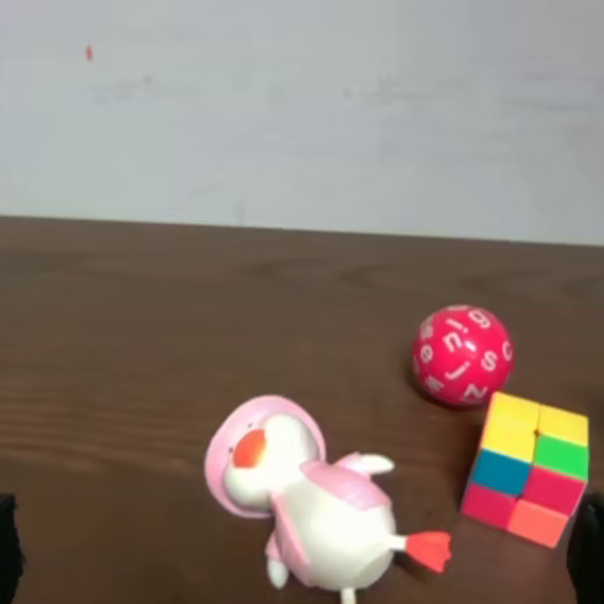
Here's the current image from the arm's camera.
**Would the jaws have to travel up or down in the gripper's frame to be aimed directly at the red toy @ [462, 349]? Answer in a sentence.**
For pointing at the red toy @ [462, 349], the required vertical shift in the gripper frame is down.

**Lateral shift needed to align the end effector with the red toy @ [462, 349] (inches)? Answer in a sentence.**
With respect to the gripper tips, the lateral displacement of the red toy @ [462, 349] is 4.1 inches to the right.

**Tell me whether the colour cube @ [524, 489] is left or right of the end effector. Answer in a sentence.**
To line up with the colour cube @ [524, 489], the gripper must shift right.

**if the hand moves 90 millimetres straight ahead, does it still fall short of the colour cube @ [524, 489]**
yes

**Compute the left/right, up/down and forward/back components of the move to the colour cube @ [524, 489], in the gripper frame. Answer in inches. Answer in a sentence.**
In the end effector's own frame, reaching the colour cube @ [524, 489] takes a move of 4.5 inches to the right, 4.8 inches down and 5.6 inches forward.

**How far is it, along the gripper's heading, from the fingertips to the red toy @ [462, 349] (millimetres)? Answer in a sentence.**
The along-axis distance from the fingertips to the red toy @ [462, 349] works out to 232 millimetres.

